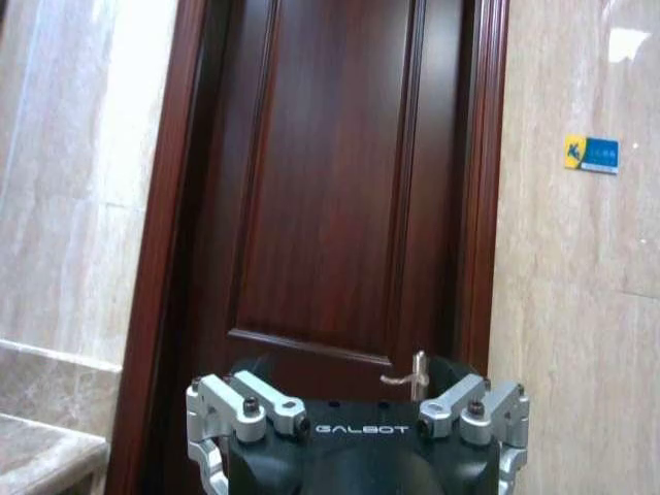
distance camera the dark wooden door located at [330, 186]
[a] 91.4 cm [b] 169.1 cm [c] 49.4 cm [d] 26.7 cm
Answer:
a
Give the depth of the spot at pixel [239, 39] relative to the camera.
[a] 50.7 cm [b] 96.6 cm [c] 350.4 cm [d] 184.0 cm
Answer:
b
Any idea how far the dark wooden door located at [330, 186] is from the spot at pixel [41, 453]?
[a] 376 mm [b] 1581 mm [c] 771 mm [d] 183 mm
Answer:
c
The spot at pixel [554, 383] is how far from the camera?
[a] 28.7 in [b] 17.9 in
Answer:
a
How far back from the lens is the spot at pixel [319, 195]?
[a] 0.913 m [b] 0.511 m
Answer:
a
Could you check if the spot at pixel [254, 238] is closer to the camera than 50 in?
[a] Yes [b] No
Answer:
a
